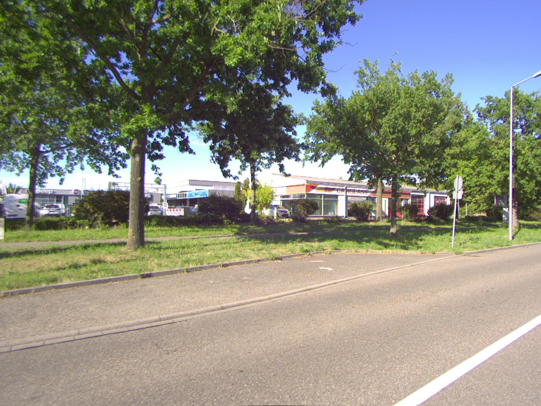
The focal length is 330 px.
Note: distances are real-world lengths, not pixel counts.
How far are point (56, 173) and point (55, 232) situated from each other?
4172 mm

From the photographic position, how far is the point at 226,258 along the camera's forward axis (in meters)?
9.45

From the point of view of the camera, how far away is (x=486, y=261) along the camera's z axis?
34.0 ft

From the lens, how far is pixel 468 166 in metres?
23.3

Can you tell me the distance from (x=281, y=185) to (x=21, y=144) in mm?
30295

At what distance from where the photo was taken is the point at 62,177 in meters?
17.8

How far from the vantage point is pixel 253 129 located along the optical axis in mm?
10834

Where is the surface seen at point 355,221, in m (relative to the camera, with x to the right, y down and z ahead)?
(6.84, 1.45, 26.45)

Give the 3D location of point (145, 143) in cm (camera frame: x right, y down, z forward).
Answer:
(-419, -192, 1131)

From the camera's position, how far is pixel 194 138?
72.8 feet

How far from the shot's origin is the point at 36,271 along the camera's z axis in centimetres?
723

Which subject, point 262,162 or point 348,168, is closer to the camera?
point 262,162

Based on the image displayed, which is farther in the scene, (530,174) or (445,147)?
(530,174)

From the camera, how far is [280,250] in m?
11.0

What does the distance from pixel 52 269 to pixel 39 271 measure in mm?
261

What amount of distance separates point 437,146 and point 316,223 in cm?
1042

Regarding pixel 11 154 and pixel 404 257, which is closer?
pixel 404 257

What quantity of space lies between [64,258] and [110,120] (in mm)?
3666

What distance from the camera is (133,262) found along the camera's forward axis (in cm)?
823

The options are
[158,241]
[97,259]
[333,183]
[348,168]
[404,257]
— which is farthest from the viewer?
[333,183]

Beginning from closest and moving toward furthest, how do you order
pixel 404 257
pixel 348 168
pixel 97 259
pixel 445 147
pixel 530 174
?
pixel 97 259, pixel 404 257, pixel 445 147, pixel 530 174, pixel 348 168

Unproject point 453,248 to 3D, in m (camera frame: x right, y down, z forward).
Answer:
(7.20, 1.71, 12.93)

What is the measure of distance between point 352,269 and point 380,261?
1949mm
